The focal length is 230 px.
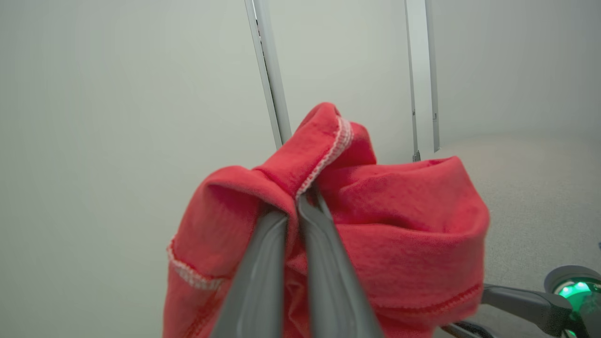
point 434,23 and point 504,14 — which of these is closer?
point 504,14

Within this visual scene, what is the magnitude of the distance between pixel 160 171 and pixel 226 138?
169 millimetres

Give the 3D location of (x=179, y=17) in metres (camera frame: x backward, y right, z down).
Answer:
(-0.495, -0.264, -0.321)

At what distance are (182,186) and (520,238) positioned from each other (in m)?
0.687

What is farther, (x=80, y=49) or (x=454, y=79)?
(x=454, y=79)

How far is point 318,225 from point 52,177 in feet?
1.709

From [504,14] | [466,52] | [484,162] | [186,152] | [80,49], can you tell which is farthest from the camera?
[466,52]

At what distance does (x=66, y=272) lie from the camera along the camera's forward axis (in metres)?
0.386

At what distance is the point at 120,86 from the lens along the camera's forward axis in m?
0.432

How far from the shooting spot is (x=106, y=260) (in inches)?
16.88

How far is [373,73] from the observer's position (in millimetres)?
1080

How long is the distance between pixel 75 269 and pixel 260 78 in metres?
0.583

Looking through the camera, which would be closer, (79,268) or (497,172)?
(79,268)

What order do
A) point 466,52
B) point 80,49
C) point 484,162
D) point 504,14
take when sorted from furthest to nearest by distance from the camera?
point 466,52 → point 504,14 → point 484,162 → point 80,49

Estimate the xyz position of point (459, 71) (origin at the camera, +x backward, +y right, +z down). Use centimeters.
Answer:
(-106.7, 75.8, -43.4)

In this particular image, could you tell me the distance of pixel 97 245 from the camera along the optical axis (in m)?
0.418

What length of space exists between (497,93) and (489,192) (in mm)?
725

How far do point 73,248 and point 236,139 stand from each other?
391 mm

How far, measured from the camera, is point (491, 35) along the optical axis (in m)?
0.958

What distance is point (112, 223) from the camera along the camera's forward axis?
433 millimetres

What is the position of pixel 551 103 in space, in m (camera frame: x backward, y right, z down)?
(-0.887, 1.037, -0.243)

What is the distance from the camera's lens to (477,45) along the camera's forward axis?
1009 mm

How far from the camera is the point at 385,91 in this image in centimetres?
115.9
